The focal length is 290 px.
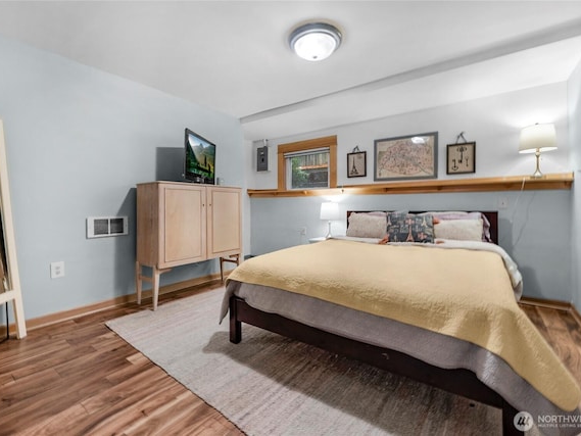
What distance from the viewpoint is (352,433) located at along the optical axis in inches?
48.7

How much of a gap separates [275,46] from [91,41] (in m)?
1.43

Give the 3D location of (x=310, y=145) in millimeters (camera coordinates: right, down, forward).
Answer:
(306, -1112, 4408)

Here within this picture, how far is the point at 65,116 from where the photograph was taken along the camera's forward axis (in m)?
2.39

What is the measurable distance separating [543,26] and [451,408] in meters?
2.60

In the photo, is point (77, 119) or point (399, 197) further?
point (399, 197)

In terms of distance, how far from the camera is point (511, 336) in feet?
3.69

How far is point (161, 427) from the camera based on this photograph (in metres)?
1.25

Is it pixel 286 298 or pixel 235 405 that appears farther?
pixel 286 298

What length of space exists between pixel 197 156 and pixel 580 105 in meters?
3.52

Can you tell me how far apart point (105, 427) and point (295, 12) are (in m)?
2.55

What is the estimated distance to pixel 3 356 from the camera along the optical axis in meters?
1.79

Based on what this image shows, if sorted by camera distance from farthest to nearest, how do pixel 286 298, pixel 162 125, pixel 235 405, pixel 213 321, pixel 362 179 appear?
pixel 362 179
pixel 162 125
pixel 213 321
pixel 286 298
pixel 235 405

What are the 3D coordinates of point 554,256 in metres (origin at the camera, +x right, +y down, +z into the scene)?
(2.52, 0.37, 2.82)

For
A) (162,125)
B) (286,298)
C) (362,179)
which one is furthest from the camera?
(362,179)

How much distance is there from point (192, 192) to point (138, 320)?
1283 mm

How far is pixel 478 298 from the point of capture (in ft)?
4.11

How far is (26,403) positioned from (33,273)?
1208 mm

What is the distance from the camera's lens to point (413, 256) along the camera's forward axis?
2.18 metres

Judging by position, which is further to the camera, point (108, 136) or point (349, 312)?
point (108, 136)

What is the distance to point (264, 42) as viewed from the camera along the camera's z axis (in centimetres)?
223

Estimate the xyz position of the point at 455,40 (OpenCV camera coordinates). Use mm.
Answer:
(1270, -1368, 2252)

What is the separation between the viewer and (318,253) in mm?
2269
